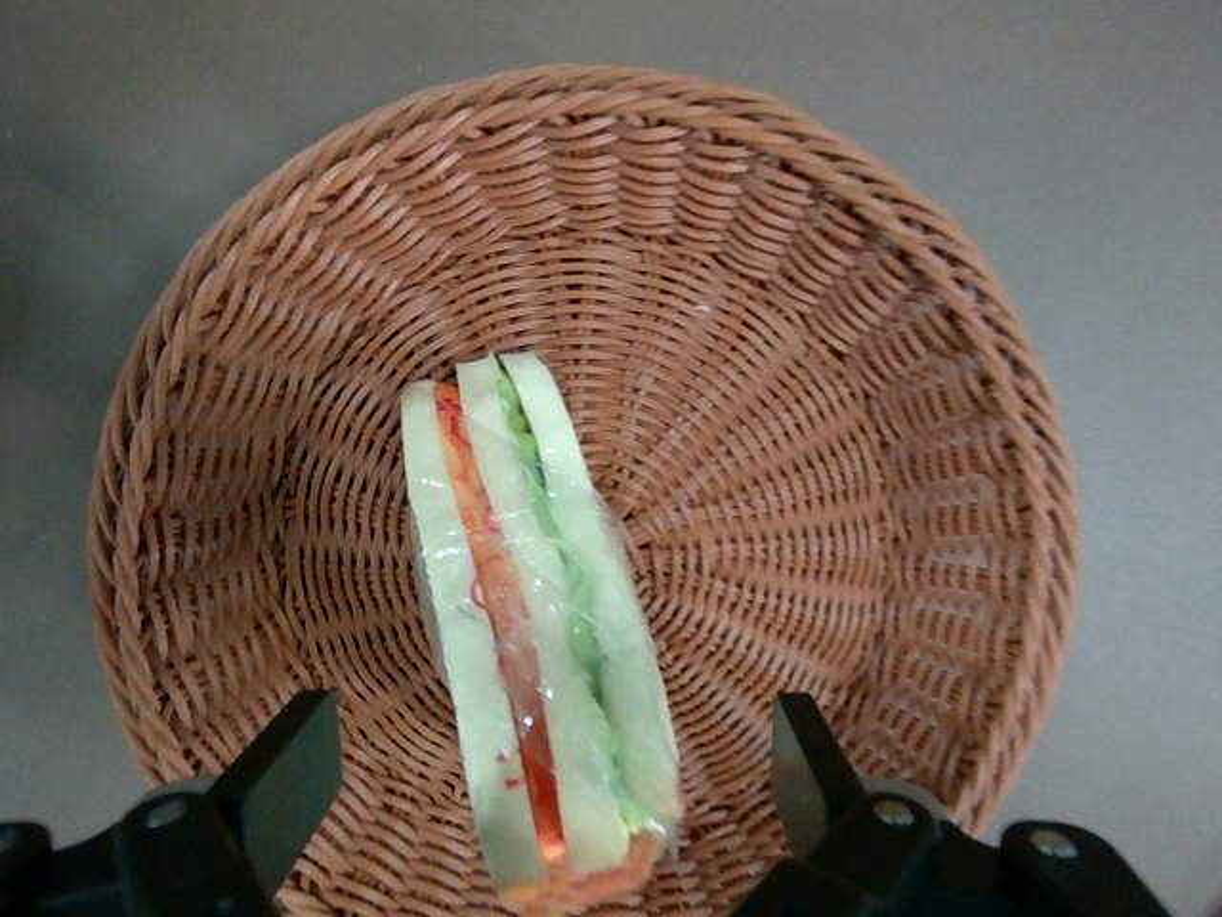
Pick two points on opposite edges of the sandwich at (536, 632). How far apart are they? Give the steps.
Real size ≈ 5.2 cm
Edges: (438, 657), (640, 607)
Size in pixels = √((640 - 438)² + (657 - 607)²) = 208 px
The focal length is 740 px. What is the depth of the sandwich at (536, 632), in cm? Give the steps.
Distance from the camera = focal length × real size / size in pixels = 740 × 5.2 / 208 = 18.5 cm
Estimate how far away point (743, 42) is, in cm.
25.6
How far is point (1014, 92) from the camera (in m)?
0.261
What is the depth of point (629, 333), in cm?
25.0
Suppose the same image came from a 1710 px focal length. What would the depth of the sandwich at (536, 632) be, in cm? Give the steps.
Distance from the camera = focal length × real size / size in pixels = 1710 × 5.2 / 208 = 42.8 cm
